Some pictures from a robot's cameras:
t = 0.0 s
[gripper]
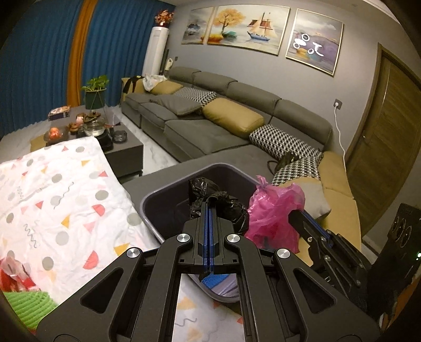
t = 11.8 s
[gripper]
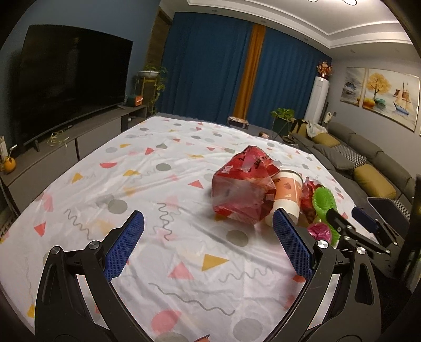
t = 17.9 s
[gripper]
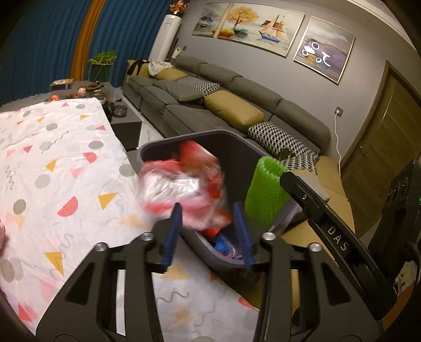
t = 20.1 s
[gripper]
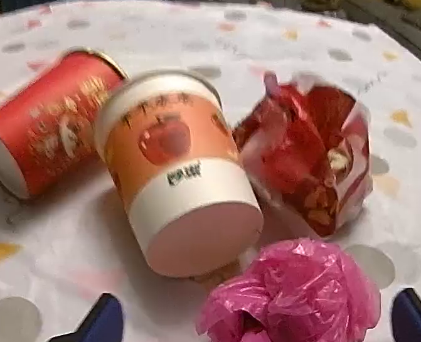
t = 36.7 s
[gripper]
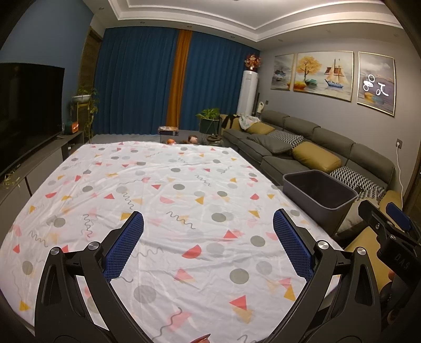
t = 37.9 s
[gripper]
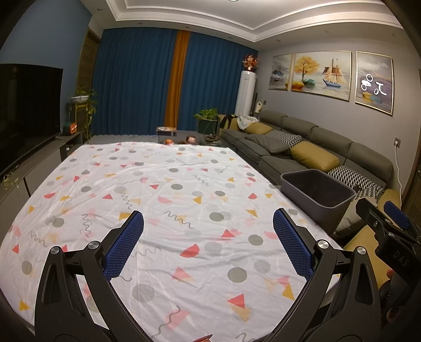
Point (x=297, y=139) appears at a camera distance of 1949 millimeters.
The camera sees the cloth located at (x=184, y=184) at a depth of 446 millimeters.
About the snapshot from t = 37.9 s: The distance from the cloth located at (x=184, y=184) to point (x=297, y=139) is 2018 millimeters.
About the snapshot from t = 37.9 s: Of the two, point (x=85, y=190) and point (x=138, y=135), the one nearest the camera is point (x=85, y=190).
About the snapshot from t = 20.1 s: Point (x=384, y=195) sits 228 millimeters from the camera.
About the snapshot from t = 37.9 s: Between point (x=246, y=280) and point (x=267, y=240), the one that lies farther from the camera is point (x=267, y=240).
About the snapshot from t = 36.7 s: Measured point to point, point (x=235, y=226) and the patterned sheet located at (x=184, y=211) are 114 millimeters apart.
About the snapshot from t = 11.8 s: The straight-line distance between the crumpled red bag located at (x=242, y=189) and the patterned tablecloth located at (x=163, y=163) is 193 millimeters.
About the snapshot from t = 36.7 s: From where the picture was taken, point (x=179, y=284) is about 187 millimeters away.
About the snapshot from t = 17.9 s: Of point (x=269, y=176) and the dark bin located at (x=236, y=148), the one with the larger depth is the dark bin located at (x=236, y=148).
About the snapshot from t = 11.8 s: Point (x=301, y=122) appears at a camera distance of 2500 millimeters.
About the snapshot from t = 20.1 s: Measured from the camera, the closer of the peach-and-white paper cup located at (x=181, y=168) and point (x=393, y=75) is the peach-and-white paper cup located at (x=181, y=168).
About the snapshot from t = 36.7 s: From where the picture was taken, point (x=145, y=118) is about 3032 millimeters away.
